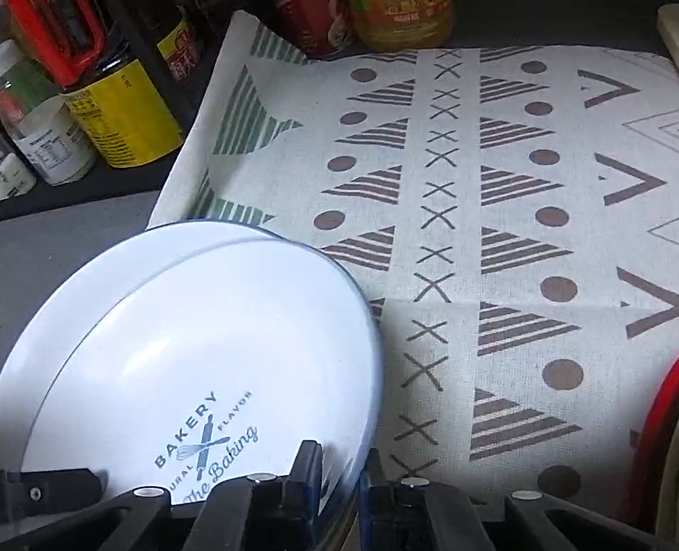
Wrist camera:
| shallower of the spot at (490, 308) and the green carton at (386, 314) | no green carton visible |
